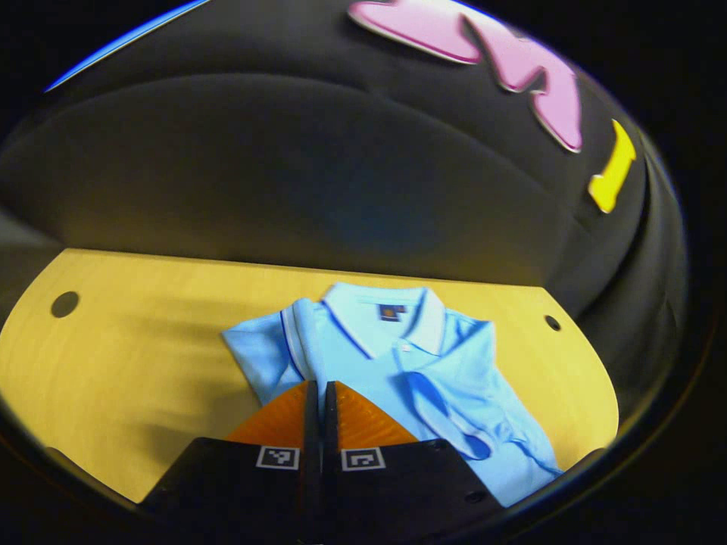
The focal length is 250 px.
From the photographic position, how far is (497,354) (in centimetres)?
30.1

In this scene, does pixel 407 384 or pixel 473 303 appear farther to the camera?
pixel 473 303

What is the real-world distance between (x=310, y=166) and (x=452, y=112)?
5.45 inches

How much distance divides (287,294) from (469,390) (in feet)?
0.81

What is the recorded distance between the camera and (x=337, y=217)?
24.0 cm

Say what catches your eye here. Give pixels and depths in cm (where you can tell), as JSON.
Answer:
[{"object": "yellow wooden table", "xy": [143, 356]}, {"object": "light-blue polo shirt", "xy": [400, 363], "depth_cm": 24.0}]

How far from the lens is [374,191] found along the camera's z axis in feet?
0.72

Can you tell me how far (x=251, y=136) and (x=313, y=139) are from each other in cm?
5.0

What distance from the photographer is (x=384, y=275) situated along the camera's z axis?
354mm

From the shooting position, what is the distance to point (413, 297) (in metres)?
0.33

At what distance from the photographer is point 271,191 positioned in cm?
20.0

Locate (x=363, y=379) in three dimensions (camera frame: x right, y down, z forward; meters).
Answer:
(0.004, 0.117, 0.214)

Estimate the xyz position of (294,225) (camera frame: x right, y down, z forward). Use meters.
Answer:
(-0.071, -0.056, 0.242)

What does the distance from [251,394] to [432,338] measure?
21.1 centimetres

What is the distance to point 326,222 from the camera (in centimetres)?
24.5

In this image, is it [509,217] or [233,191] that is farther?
[509,217]

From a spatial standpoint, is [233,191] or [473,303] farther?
[473,303]

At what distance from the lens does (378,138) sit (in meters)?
0.17
